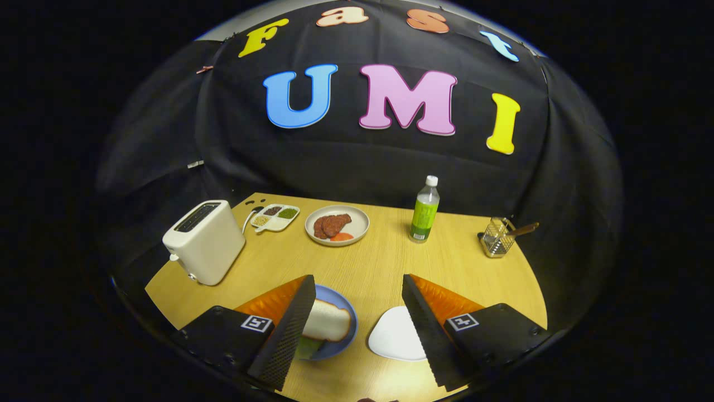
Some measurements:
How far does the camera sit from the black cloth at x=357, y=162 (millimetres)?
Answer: Its depth is about 671 mm.
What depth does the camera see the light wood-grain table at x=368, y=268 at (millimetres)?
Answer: I'd say 417 mm.
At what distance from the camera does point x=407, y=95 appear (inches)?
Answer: It's roughly 20 in from the lens.
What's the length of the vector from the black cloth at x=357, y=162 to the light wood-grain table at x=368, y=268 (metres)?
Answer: Close to 0.45 m.
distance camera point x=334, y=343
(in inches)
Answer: Depth: 9 in.
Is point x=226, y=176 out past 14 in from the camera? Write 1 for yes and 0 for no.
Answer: 1
